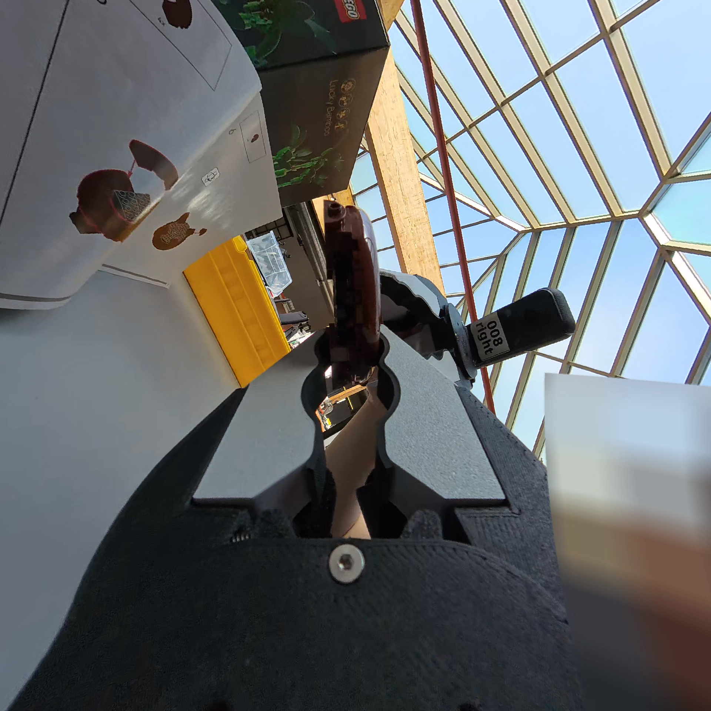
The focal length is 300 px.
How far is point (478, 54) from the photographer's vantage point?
422.6 centimetres

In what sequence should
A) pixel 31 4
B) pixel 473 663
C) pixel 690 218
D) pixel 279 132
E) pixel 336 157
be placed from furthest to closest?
pixel 690 218 > pixel 336 157 > pixel 279 132 > pixel 31 4 > pixel 473 663

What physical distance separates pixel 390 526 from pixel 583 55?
5511mm

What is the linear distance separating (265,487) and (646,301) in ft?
20.23

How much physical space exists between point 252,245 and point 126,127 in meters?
1.95

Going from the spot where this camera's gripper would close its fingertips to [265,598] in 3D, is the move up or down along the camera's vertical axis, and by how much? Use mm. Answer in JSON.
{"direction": "down", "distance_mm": 52}

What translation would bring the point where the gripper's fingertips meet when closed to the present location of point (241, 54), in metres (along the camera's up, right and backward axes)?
(0.160, -0.065, -0.020)

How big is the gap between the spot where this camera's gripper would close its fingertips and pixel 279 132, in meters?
0.21

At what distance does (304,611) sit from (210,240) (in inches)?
15.36

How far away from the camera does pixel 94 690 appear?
38mm

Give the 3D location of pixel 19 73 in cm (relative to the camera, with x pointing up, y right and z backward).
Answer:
(10.7, -12.8, -11.3)

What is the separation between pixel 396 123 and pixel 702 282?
4.50 metres

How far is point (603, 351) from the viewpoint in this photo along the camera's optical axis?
4914 mm

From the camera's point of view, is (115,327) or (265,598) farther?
(115,327)

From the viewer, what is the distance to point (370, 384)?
26.8 cm

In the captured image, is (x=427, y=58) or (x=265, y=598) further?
(x=427, y=58)

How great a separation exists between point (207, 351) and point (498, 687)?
0.46 m

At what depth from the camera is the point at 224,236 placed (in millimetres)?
364

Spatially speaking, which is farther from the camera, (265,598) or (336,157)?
(336,157)

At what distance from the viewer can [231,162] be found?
9.74 inches

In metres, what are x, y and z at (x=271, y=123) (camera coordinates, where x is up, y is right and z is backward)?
(0.185, -0.066, -0.237)

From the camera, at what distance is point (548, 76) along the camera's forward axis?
383.0 centimetres

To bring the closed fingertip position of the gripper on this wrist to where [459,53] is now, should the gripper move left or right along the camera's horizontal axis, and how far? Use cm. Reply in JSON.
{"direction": "right", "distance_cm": 152.6}

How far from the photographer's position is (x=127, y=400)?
0.21 metres

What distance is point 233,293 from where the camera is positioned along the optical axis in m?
0.49

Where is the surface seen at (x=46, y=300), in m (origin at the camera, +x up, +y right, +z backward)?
(0.027, -0.151, -0.146)

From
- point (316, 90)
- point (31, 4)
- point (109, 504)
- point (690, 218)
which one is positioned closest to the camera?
point (31, 4)
